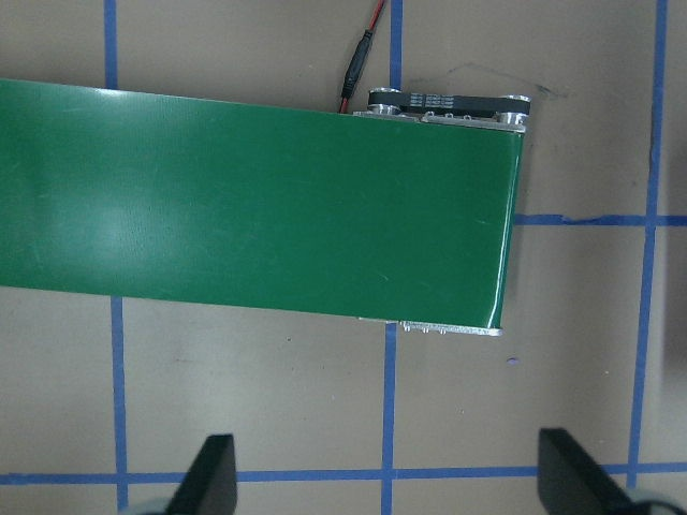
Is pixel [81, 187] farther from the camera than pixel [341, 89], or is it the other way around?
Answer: pixel [341, 89]
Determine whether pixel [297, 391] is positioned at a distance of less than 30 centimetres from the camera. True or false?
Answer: false
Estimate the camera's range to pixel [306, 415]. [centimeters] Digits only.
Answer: 46.2
